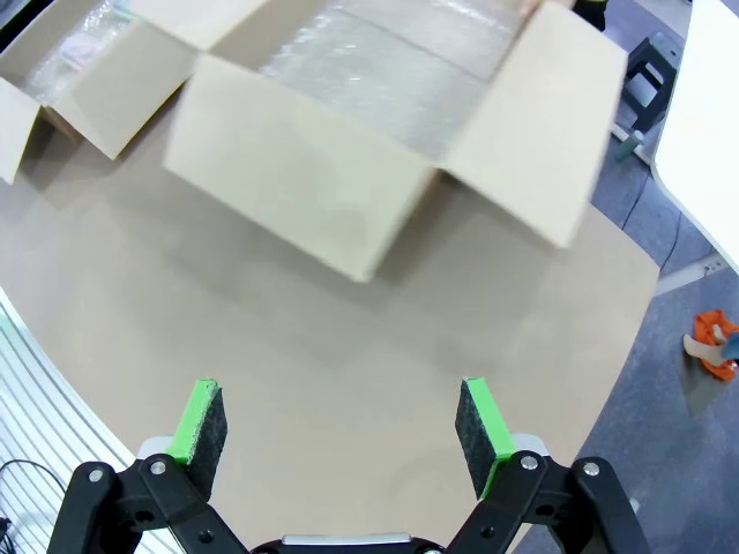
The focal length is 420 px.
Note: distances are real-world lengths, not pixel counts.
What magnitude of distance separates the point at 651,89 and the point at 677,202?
1.828 m

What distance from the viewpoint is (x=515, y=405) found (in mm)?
438

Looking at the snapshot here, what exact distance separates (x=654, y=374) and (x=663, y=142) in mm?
1153

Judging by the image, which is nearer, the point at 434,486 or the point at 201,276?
the point at 434,486

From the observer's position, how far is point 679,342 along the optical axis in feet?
4.582

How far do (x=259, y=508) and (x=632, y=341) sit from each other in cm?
49.6

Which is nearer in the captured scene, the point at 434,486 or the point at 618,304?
the point at 434,486

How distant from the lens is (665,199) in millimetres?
1572

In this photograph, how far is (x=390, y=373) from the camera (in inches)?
17.24

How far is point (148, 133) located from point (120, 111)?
0.182ft

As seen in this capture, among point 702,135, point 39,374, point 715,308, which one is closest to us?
point 39,374

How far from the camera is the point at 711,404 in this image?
1.336 meters

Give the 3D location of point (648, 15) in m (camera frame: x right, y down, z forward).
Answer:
(1.962, -1.907, 2.009)

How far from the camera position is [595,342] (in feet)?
1.522

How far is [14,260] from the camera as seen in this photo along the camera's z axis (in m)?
0.437

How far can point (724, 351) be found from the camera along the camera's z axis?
1.218 meters

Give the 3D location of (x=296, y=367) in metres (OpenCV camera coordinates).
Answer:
(-0.079, 0.087, 0.432)

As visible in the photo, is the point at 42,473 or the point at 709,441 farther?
the point at 709,441

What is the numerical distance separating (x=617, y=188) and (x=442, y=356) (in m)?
1.574

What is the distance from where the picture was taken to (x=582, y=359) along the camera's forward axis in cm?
45.7

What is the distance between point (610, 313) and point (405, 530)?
0.363 meters

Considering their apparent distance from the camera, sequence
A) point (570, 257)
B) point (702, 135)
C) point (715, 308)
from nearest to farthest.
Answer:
point (570, 257) → point (702, 135) → point (715, 308)

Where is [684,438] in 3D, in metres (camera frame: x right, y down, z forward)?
(1.299, 0.631, 1.294)
